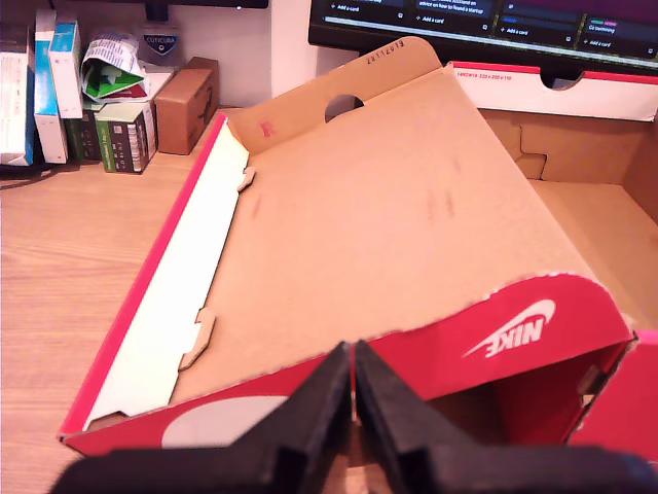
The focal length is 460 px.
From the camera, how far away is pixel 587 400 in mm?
177

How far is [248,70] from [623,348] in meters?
0.607

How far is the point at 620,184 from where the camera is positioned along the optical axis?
0.493m

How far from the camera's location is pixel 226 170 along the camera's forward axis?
15.60 inches

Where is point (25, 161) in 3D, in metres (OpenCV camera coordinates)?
(-0.312, -0.094, 0.462)

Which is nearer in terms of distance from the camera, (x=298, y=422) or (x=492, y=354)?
(x=298, y=422)

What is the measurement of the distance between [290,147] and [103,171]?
0.220 metres

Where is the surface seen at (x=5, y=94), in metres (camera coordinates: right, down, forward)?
(-0.332, -0.161, 0.461)

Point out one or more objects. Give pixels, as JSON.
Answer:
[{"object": "box", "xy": [601, 221]}]

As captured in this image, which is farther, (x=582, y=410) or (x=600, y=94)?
(x=600, y=94)

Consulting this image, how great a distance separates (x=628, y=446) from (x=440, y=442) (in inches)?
6.33

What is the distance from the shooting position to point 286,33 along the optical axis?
2.040ft

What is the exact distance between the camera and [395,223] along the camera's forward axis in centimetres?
25.4

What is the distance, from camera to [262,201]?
372 millimetres

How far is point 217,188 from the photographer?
1.208 feet

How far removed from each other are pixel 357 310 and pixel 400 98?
0.791 ft

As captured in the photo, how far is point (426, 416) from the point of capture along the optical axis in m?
0.089

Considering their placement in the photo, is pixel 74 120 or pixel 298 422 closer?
pixel 298 422
